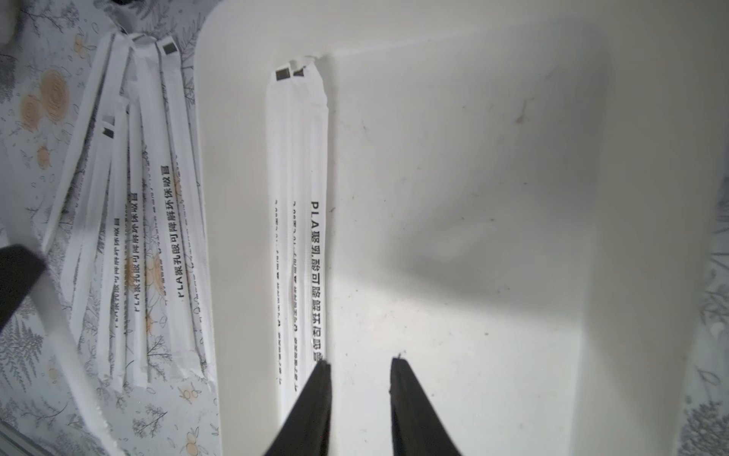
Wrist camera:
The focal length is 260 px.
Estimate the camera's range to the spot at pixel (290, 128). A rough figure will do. around 15 cm
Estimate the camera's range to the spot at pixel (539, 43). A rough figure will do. around 11 cm
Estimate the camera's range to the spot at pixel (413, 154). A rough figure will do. around 13 cm
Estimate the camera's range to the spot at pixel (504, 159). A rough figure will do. around 12 cm
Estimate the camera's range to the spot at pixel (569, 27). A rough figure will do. around 10 cm
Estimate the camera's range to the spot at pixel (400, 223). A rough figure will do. around 13 cm
